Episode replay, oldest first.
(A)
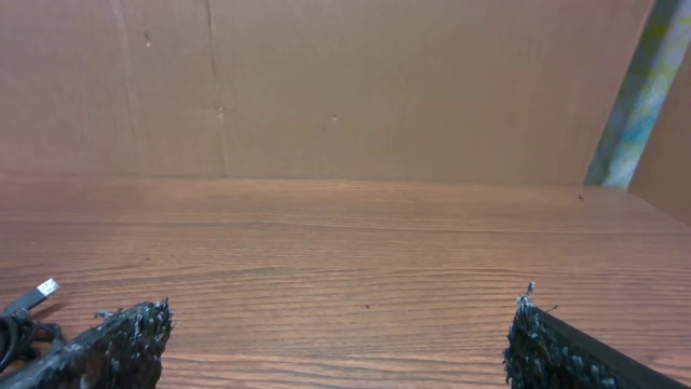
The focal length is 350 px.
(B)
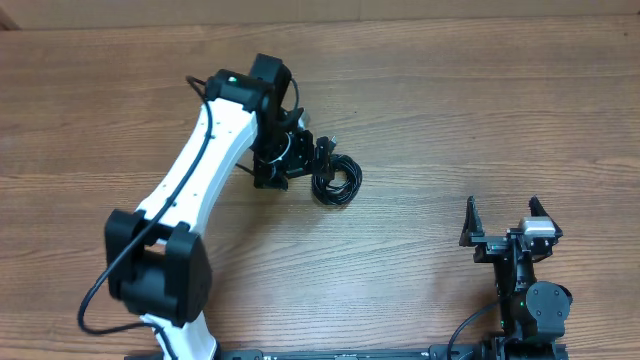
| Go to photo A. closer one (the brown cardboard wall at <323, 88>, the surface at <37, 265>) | surface at <37, 265> |
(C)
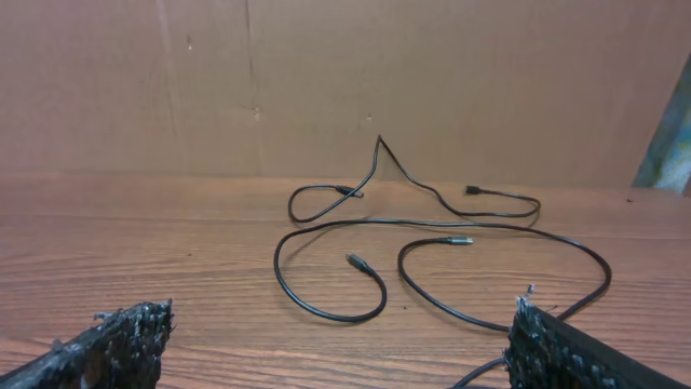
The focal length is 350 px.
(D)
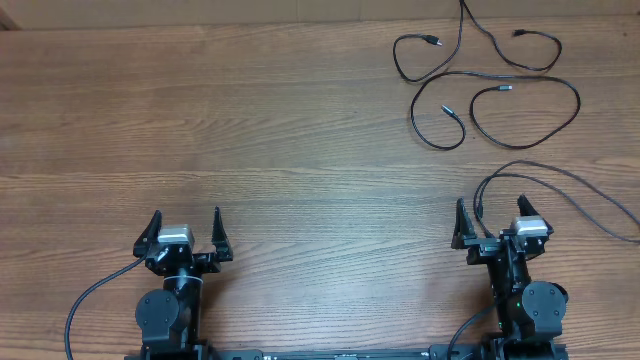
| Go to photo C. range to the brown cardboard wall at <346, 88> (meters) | 0.57 |
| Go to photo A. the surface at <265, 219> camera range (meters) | 0.50 |
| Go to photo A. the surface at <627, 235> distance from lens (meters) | 0.49 |
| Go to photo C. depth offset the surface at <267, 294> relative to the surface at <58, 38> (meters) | -0.20 |
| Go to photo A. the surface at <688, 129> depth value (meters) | 0.54 |
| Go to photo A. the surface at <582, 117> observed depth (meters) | 0.59 |
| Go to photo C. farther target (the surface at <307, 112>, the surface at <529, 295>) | surface at <307, 112> |
